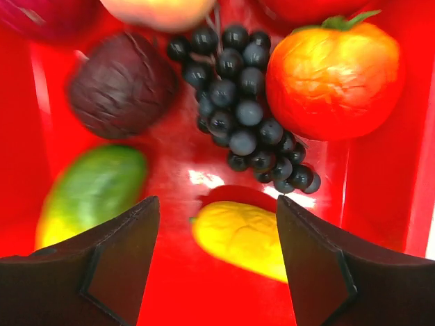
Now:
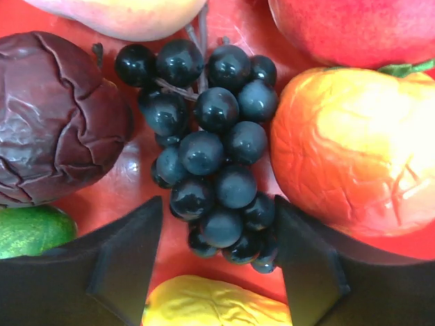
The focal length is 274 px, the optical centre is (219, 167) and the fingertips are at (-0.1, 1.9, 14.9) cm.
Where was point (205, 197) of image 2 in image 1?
[228, 119]
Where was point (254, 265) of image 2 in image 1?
[276, 184]
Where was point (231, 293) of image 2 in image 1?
[256, 209]
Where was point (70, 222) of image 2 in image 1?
[144, 155]
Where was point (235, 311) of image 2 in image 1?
[258, 218]
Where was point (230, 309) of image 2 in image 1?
[254, 217]
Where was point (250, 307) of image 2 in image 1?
[271, 218]
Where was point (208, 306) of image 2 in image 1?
[238, 214]
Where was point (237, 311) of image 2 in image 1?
[261, 218]
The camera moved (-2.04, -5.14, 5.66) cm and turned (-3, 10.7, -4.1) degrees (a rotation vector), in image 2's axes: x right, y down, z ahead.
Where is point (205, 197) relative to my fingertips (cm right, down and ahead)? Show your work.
Match in image 1: (228, 119)
Lens distortion: small
Without the rotation = (228, 119) rotated by (3, -10.7, 4.1) degrees = (180, 102)
Parallax in y = 102 - 197 = -95 px
Pixels from centre = 102 - 167 = -65 px
Depth = (focal length · move down - pixels from centre · move ahead) / parallax = (274 · (-5.14) - (-65) · 5.66) / (-95) = (-1408.36 - (-367.9)) / (-95) = -1040.46 / (-95) = 11.0 cm
Right of the camera = (x - centre x) · depth / focal length = (205 - 219) · 11.0 / 274 = -0.6 cm
Down from the camera = (y - centre y) · depth / focal length = (197 - 167) · 11.0 / 274 = 1.2 cm
Offset = (right, down, depth) - fingertips = (-0.6, 1.2, 11.0) - (-0.1, 1.9, 14.9) = (-0.5, -0.7, -3.9) cm
Would closing now pinch that exact spot? no
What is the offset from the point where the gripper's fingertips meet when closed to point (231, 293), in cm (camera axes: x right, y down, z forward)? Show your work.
Match in image 1: (256, 209)
Lens distortion: small
Without the rotation = (256, 209) rotated by (3, -10.7, 4.1) degrees = (202, 195)
Parallax in y = 195 - 293 = -98 px
Pixels from centre = 195 - 167 = 28 px
Depth = (focal length · move down - pixels from centre · move ahead) / parallax = (274 · (-5.14) - 28 · 5.66) / (-98) = (-1408.36 - 158.48) / (-98) = -1566.84 / (-98) = 16.0 cm
Right of the camera = (x - centre x) · depth / focal length = (231 - 219) · 16.0 / 274 = 0.7 cm
Down from the camera = (y - centre y) · depth / focal length = (293 - 167) · 16.0 / 274 = 7.4 cm
Offset = (right, down, depth) - fingertips = (0.7, 7.4, 16.0) - (-0.1, 1.9, 14.9) = (0.8, 5.5, 1.1) cm
Would closing now pinch that exact spot? no
